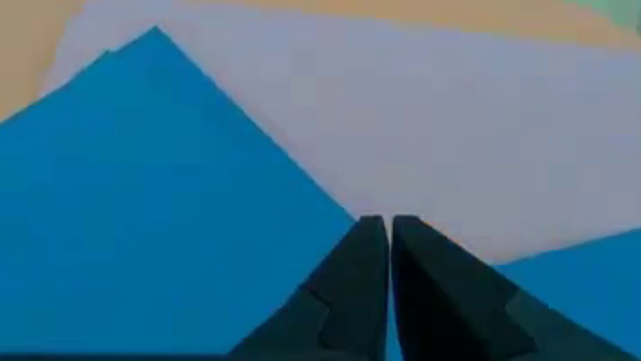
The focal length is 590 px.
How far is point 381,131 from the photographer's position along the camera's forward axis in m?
0.231

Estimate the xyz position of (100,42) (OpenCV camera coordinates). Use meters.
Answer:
(-0.093, -0.058, 0.244)

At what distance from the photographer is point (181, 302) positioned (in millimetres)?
193

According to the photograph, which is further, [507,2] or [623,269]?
[507,2]

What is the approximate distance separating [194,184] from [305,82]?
6.3 centimetres

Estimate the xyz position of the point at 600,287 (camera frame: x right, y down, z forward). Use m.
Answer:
(0.097, 0.037, 0.204)

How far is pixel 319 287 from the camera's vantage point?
7.6 cm

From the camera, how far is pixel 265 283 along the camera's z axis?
0.198 meters

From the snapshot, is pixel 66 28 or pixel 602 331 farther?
pixel 66 28

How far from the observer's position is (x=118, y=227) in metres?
0.204

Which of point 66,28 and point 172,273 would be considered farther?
point 66,28

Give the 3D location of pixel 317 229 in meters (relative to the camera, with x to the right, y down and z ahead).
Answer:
(-0.001, 0.017, 0.209)

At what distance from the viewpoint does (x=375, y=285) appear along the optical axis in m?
0.077

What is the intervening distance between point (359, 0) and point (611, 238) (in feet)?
0.474

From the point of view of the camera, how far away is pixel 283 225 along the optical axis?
208 millimetres

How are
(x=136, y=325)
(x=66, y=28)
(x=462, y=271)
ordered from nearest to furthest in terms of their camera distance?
1. (x=462, y=271)
2. (x=136, y=325)
3. (x=66, y=28)

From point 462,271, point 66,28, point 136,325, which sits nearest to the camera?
point 462,271

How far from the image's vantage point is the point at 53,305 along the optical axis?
19.0 cm

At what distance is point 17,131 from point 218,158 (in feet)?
0.253

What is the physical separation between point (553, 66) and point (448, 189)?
0.267 feet

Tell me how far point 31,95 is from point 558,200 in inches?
8.17

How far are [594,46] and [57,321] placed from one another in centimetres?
24.2

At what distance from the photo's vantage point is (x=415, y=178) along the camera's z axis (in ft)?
0.725
